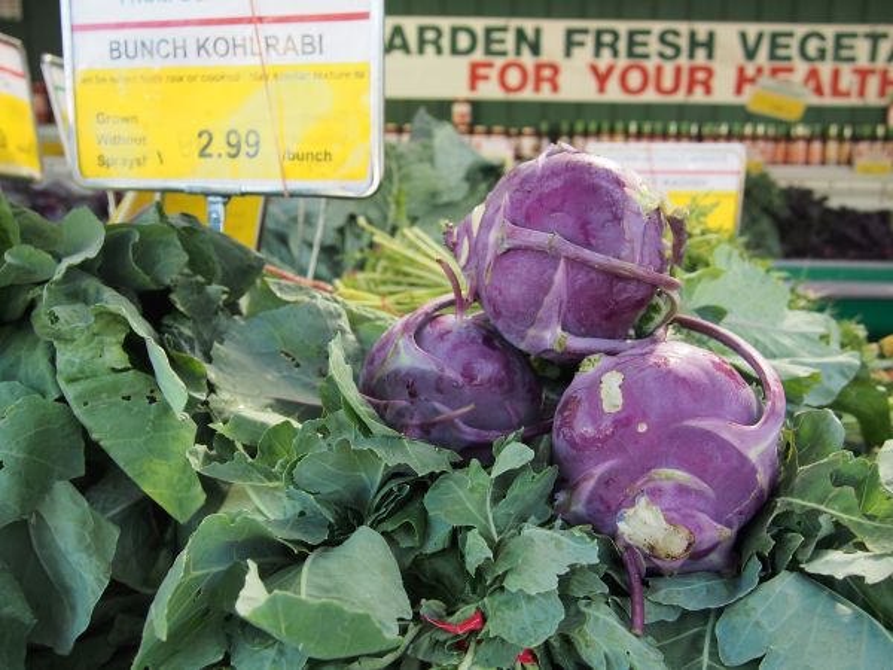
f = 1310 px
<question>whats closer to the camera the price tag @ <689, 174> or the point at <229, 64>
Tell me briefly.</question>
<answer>The point at <229, 64>, I think.</answer>
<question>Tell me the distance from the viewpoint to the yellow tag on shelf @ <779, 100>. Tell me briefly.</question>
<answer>Depth: 2192 mm.</answer>
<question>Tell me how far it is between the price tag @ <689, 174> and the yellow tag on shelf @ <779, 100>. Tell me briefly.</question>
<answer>1000 mm</answer>
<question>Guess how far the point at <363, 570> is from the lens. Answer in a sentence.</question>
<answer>It's roughly 613 mm from the lens.</answer>
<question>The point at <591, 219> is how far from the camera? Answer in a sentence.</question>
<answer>I'd estimate 644 mm.</answer>
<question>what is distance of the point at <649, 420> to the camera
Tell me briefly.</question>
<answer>626 mm.</answer>
